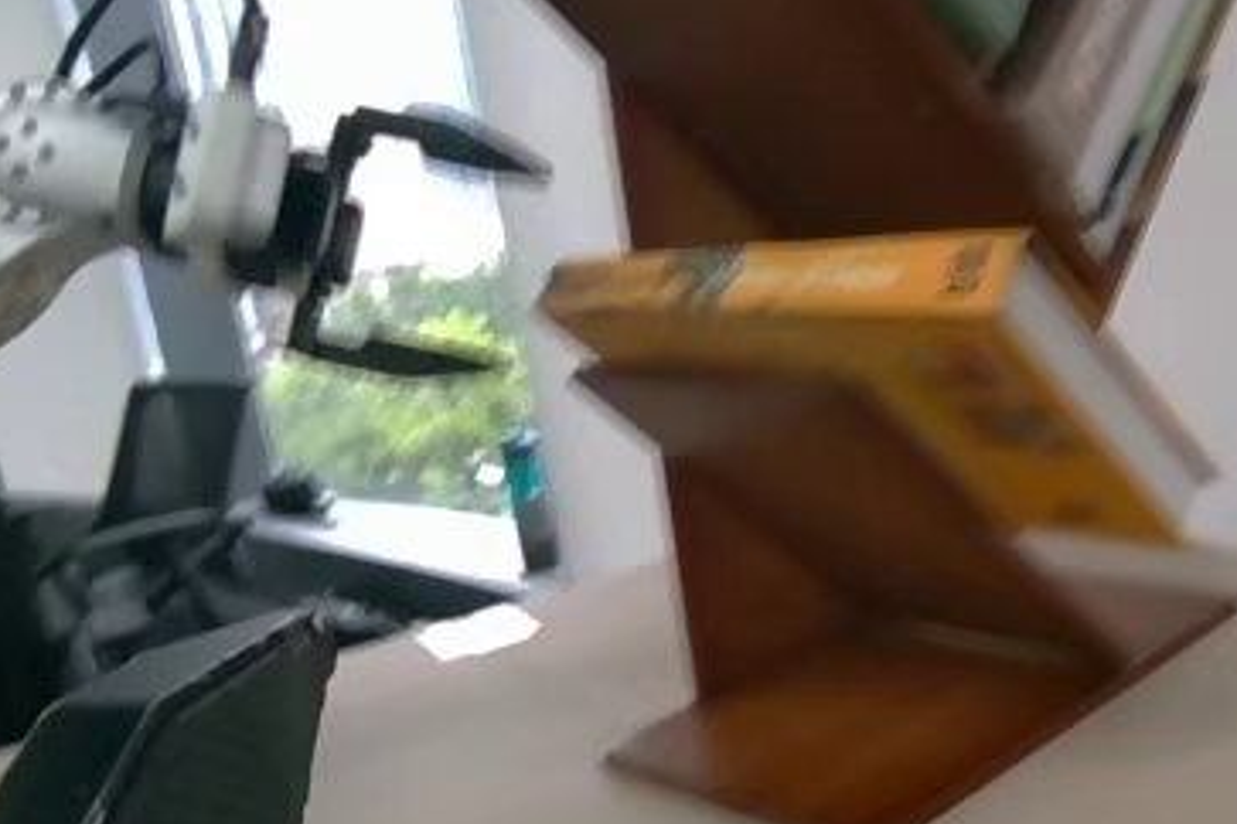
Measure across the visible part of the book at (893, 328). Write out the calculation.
Real size ≈ 19.3 cm
Edge pixels: (697, 248), (1205, 456)
Apparent size = √((1205 − 697)² + (456 − 248)²) = 549 px
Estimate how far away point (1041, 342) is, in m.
0.409
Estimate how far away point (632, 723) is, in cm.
65.1
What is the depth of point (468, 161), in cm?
53.2
